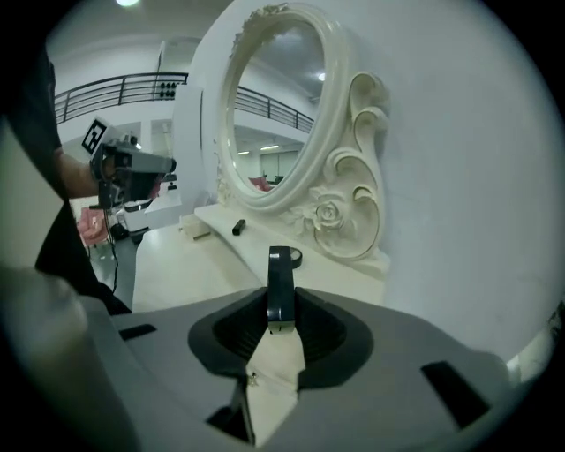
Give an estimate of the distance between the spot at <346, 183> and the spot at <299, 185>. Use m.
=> 0.088 meters
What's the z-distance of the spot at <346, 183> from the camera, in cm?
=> 19.7 centimeters
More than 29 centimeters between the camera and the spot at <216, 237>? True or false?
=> True
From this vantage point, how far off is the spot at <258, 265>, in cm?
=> 22.7 centimeters
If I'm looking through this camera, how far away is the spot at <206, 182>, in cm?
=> 102.7 centimeters
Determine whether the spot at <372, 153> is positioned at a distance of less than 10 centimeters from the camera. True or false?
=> False
